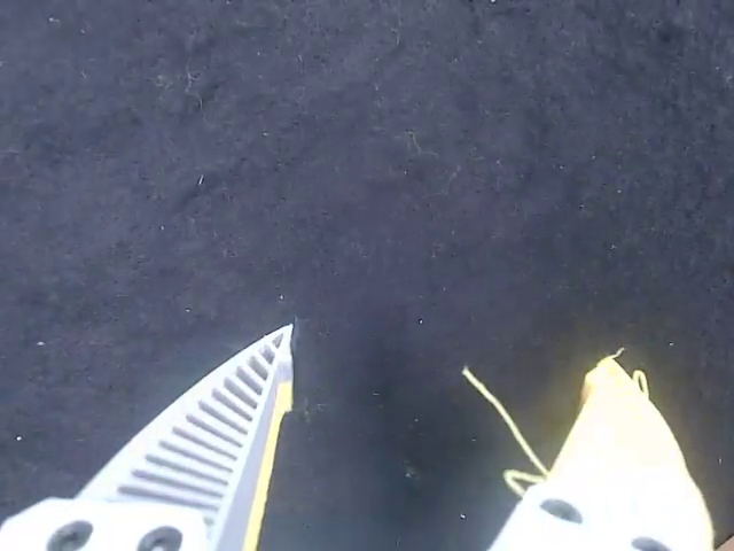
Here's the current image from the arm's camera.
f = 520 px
i need the depth for the point at (359, 258)
Answer in millimeters. Digits only. -> 175
Depth reading at the point at (190, 262)? Answer in millimeters. Digits only. -> 170
I want to know how far the point at (391, 390) is from the camera. Answer in millimeters. Digits only. -> 179
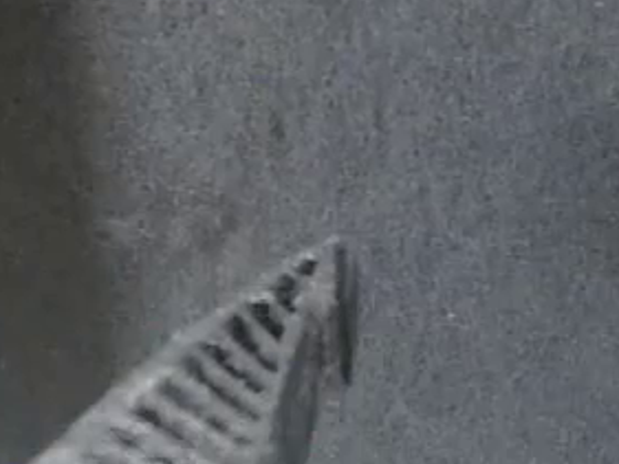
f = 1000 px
i need the depth for the point at (210, 3)
Answer in millimeters. Digits only. -> 198
Depth reading at the point at (274, 1)? Answer in millimeters. Digits only. -> 195
I want to know how far the point at (441, 317) is from the camera. Answer in millimeters. Digits only. -> 185
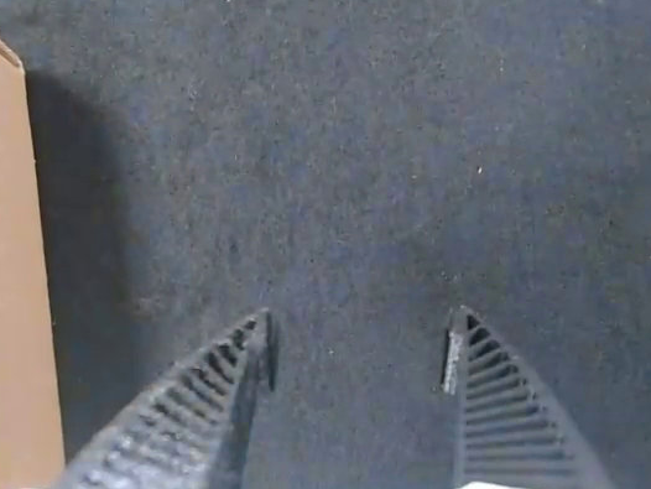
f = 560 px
i need the depth for the point at (206, 118)
Answer in millimeters. Digits only. -> 200
Depth reading at the point at (32, 15)? Answer in millimeters. Digits only. -> 211
I want to know how far the point at (319, 373) is from the camera. Answer in millimeters. Digits only. -> 183
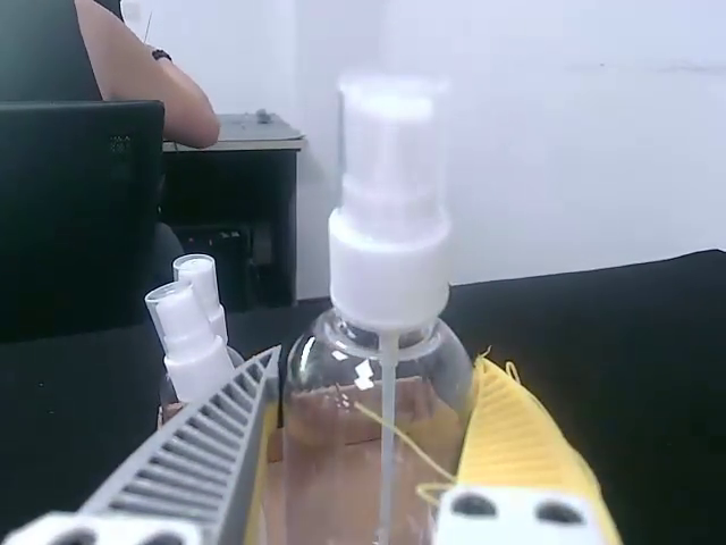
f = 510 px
i need the depth for the point at (185, 38)
Answer in millimeters. Digits only. -> 1903
Depth reading at the point at (556, 107)? Answer in millimeters. Digits only. -> 936
I want to know how far the point at (62, 430) is from the camera. Answer in millimeters. Digits only. -> 338
